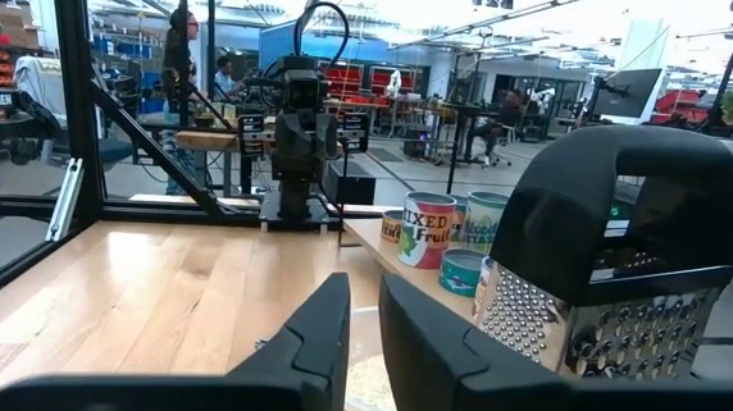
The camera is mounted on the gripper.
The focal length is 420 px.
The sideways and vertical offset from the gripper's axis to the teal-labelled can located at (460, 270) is 13.7 cm right and 15.0 cm down.
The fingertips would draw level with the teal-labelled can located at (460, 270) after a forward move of 31.5 cm.
